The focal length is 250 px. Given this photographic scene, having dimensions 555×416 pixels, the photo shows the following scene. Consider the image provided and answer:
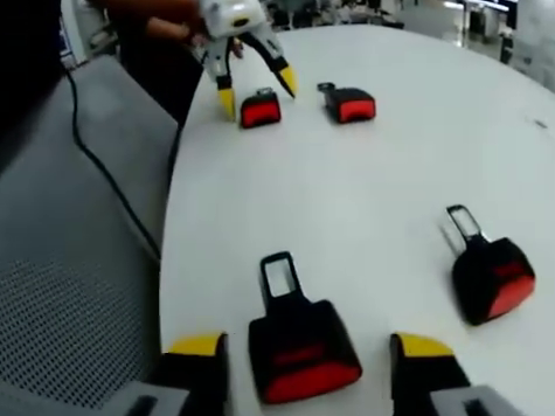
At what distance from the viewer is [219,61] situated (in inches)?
11.76

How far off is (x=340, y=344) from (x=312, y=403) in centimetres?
4.2

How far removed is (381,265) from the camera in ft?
0.472

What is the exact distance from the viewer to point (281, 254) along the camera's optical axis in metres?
0.156

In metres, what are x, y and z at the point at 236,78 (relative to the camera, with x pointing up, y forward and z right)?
(0.308, 0.525, -0.102)

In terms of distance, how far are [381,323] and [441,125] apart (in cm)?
25.9

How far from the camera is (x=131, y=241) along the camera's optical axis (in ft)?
0.630

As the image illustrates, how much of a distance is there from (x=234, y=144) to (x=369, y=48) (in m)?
0.633

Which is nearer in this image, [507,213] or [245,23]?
[507,213]

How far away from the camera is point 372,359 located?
0.106 meters

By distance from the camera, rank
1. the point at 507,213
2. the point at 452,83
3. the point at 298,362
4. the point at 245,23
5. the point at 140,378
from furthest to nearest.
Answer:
the point at 452,83, the point at 245,23, the point at 507,213, the point at 140,378, the point at 298,362

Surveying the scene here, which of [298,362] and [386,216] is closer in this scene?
[298,362]

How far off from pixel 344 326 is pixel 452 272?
0.283ft

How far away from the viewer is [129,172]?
0.757 ft

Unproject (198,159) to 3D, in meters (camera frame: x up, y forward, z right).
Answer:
(0.059, 0.282, -0.095)

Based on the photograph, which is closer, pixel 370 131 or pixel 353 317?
pixel 353 317

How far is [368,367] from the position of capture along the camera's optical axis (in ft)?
0.339

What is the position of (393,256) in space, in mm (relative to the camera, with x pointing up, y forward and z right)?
(-31, 146, 75)

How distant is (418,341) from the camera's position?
0.256 feet

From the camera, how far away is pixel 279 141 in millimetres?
269

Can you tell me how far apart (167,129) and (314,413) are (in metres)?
0.390

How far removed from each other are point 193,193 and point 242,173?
0.053m

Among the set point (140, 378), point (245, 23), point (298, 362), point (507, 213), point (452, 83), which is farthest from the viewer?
point (452, 83)
